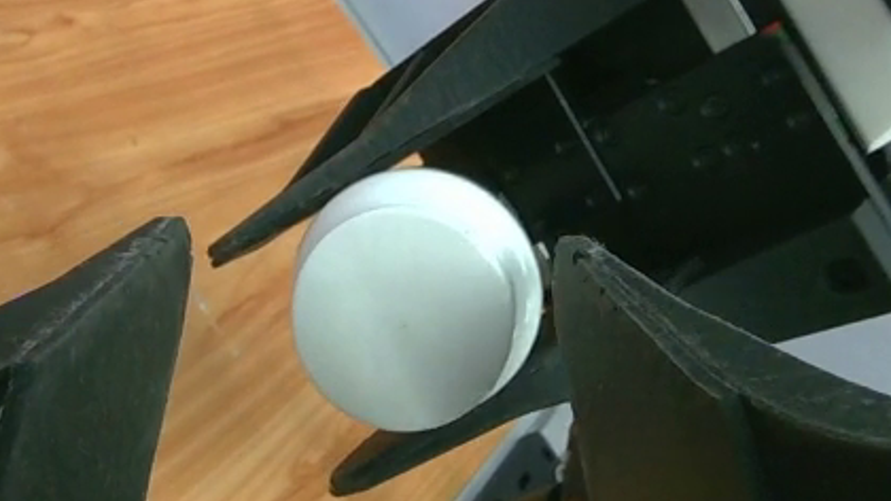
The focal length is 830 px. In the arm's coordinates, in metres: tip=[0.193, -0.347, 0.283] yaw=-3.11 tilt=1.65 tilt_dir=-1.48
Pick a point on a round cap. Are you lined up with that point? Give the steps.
Round cap: pixel (418, 289)
Spot straight below the gripper: (369, 250)
Offset right in the picture ≈ 0.006 m
Offset up in the picture ≈ -0.009 m
Picture right, in the arm's axes = (cos(yaw), sin(yaw)) = (cos(-3.11), sin(-3.11)) = (-1.000, -0.032)
Picture up, in the arm's axes = (-sin(yaw), cos(yaw)) = (0.032, -1.000)
Move = offset right · picture right + offset up · picture up = 0.006 · (-1.000, -0.032) + (-0.009) · (0.032, -1.000) = (-0.006, 0.009) m
Target = tip + move = (0.193, -0.347) + (-0.006, 0.009) = (0.187, -0.338) m
Distance to move = √((-0.006)² + 0.009²) = 0.011 m
Lined up (within 0.02 m)? 0.011 < 0.02, so yes
